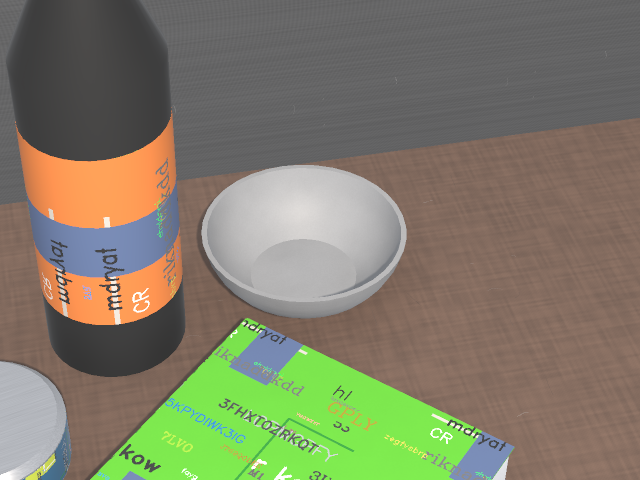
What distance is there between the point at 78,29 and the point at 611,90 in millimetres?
685

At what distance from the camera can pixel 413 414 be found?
733mm

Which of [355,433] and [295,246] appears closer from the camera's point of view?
[355,433]

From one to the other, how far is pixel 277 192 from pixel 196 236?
56mm

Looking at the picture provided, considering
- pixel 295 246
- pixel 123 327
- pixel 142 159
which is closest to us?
pixel 142 159

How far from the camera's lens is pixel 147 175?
0.706m

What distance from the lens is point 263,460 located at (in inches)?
27.93

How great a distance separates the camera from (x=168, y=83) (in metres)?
0.697

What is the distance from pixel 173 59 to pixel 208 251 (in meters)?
0.343

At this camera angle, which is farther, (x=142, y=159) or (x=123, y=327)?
(x=123, y=327)

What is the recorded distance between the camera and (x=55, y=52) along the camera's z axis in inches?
25.78

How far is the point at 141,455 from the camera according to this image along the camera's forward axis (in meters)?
0.711

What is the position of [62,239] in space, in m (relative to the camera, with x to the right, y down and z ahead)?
(-0.128, 0.000, 0.723)

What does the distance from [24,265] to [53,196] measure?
0.154m

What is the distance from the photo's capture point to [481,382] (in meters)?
0.787

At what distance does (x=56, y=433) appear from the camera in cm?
71.3

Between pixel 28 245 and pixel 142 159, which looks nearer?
pixel 142 159

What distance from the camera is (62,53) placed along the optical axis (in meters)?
0.654

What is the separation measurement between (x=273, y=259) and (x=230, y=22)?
0.308 metres

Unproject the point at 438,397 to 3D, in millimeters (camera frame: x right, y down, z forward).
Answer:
(63, 84, 779)

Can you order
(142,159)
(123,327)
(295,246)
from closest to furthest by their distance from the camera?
1. (142,159)
2. (123,327)
3. (295,246)

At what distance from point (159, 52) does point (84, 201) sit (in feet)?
0.268

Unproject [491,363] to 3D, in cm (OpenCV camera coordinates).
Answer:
(9.4, 6.8, 79.8)
